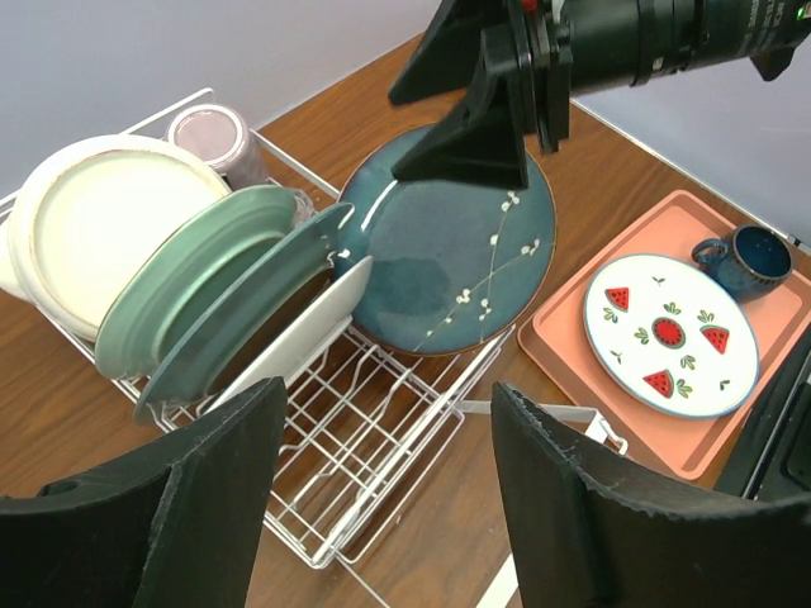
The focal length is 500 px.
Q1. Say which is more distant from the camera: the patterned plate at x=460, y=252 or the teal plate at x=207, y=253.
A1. The patterned plate.

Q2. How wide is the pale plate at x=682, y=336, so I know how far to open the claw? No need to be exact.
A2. 20cm.

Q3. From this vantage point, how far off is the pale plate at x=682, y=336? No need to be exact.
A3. 57cm.

